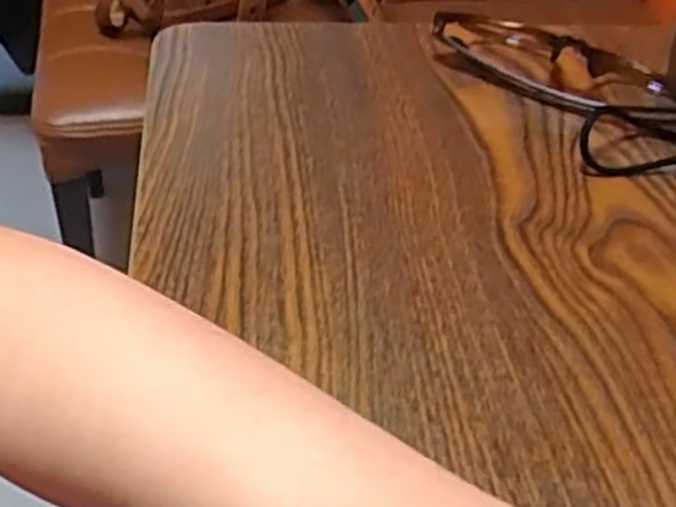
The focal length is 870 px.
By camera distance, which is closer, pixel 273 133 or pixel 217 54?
pixel 273 133

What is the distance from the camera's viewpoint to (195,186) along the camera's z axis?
1.161 feet

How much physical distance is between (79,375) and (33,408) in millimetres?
16

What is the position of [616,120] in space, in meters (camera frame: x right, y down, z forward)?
(0.132, -0.063, 0.405)

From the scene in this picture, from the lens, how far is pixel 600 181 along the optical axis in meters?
0.371

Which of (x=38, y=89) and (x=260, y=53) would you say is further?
(x=38, y=89)

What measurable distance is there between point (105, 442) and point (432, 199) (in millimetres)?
196

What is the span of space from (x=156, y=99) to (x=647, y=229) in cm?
22.3

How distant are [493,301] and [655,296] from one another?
0.063 meters

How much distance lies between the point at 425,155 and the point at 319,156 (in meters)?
0.047

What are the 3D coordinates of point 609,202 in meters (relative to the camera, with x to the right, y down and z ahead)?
(0.114, -0.022, 0.360)

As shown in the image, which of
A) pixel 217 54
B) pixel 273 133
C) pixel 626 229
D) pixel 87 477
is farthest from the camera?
pixel 217 54

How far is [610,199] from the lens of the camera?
36.2 centimetres

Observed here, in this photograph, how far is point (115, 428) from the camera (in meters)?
0.188

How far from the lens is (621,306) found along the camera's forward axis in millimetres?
310

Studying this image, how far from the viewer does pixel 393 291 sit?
309 millimetres

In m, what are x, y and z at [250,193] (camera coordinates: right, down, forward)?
(-0.035, -0.024, 0.349)

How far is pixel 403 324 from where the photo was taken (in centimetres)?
29.7

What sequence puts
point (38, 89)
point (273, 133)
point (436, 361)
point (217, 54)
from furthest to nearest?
point (38, 89) > point (217, 54) > point (273, 133) > point (436, 361)

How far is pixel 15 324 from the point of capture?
220 mm

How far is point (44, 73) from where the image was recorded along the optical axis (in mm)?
1129

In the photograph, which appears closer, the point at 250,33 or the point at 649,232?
the point at 649,232

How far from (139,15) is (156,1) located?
40 millimetres
